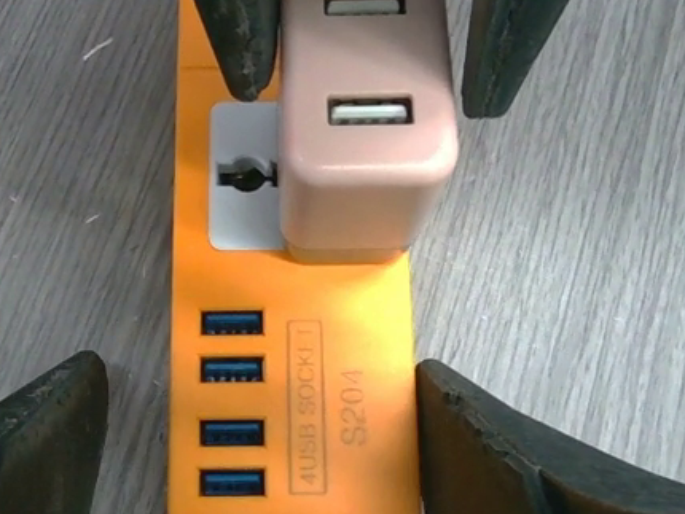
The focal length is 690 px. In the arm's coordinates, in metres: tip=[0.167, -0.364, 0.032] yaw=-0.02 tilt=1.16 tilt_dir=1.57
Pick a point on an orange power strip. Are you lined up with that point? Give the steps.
Orange power strip: at (295, 432)
Going straight down, the gripper lands at: (257, 371)
Offset right in the picture ≈ 0.008 m
Offset up in the picture ≈ -0.015 m
Picture right, in the arm's axes = (cos(yaw), sin(yaw)) = (cos(-0.02), sin(-0.02)) = (1.000, -0.020)
Picture up, in the arm's axes = (-sin(yaw), cos(yaw)) = (0.020, 1.000)
Move = offset right × picture right + offset up × picture up = 0.008 × (1.000, -0.020) + (-0.015) × (0.020, 1.000) = (0.008, -0.015) m
New position = tip + move = (0.167, -0.364) + (0.008, -0.015) = (0.175, -0.379) m
Length of the move = √(0.008² + (-0.015)²) = 0.017 m
Lined up (within 0.02 m)? 0.017 < 0.02, so yes
